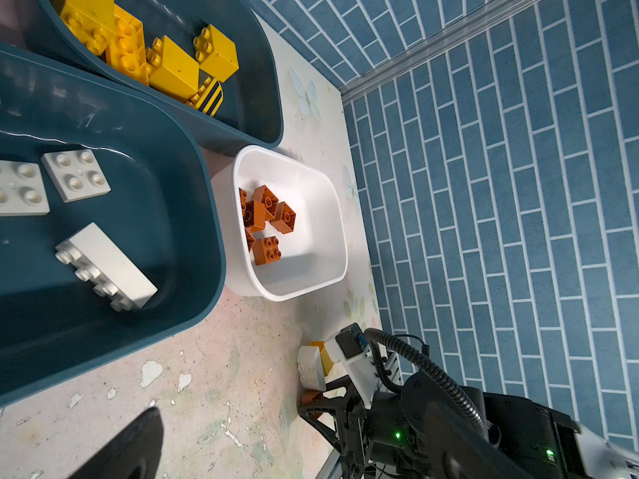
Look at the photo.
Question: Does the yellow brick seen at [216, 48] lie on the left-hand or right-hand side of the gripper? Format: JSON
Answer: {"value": "left"}

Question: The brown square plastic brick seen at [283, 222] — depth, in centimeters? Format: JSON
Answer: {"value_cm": 38.1}

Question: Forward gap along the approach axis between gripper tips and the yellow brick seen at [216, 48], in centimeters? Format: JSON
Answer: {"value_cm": 32.0}

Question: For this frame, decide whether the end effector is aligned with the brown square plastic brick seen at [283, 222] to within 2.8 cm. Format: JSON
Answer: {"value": false}

